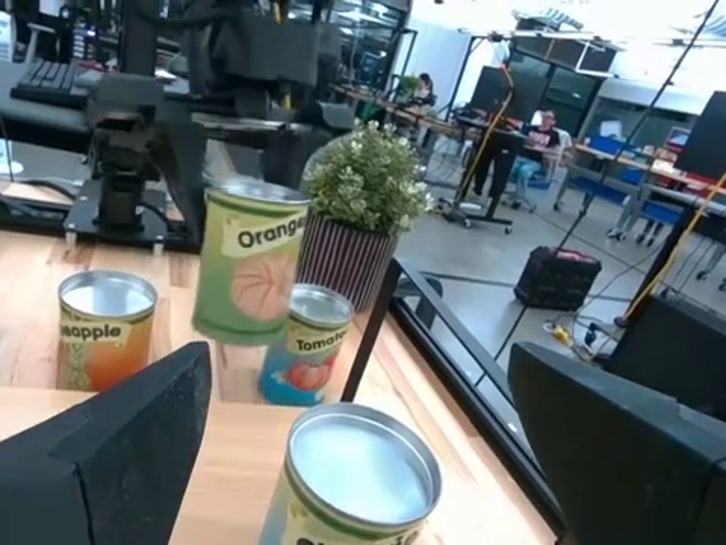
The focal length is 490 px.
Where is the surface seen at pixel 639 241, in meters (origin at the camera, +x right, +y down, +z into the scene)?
(2.623, -0.296, 4.877)

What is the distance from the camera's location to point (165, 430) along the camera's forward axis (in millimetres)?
78

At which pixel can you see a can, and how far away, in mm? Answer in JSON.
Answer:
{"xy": [356, 473], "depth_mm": 203}

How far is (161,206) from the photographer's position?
2.361 feet

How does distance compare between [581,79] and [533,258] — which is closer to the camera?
[533,258]

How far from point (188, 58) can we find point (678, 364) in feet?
8.36

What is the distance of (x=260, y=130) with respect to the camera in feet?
1.10

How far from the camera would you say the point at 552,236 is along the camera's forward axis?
15.295 feet

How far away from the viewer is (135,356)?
0.35 metres

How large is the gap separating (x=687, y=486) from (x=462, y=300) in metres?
2.99

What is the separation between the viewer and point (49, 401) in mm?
304

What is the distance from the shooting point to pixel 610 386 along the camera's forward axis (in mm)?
84

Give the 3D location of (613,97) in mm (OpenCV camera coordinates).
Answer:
(2310, -1622, 4722)

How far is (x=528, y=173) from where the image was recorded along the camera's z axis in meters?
4.64

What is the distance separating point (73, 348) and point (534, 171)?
189.95 inches

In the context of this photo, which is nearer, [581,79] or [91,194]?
[91,194]

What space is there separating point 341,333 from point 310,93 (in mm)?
211
